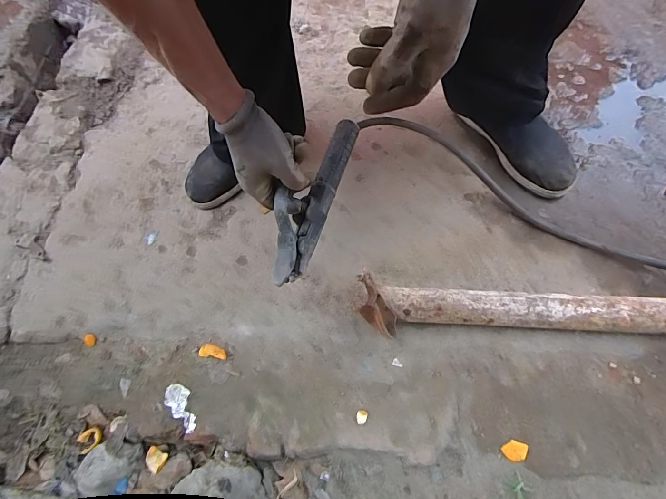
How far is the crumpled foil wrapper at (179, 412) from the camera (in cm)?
52.1
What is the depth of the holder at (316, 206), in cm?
50.6
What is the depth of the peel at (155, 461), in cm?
51.4
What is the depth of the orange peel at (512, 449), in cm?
47.5
